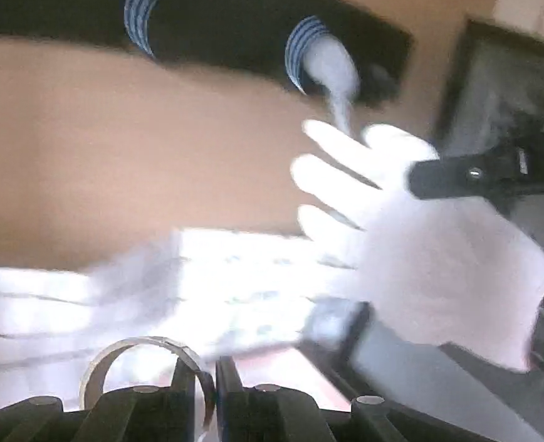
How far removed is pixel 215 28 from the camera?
303mm

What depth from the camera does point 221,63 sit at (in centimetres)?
33.6

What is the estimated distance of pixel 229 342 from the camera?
1.425ft

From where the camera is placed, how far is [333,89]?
0.334 m

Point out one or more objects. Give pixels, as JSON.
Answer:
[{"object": "metal ring", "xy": [137, 373]}]

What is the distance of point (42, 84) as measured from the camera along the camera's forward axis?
26.5cm

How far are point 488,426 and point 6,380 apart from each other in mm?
418

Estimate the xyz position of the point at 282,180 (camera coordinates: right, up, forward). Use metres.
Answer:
(0.010, 0.037, 0.432)

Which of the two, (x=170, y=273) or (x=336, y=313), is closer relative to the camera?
(x=170, y=273)

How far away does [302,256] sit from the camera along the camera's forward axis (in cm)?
44.2

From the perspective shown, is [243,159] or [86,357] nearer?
[86,357]

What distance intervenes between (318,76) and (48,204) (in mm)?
215

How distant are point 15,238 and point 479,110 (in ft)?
1.301

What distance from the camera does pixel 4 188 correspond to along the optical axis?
0.903 ft

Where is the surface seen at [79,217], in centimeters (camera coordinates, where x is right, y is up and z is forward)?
(-13.8, 0.3, 32.0)

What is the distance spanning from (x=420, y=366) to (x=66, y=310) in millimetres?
335

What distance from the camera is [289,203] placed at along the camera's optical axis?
0.448 m
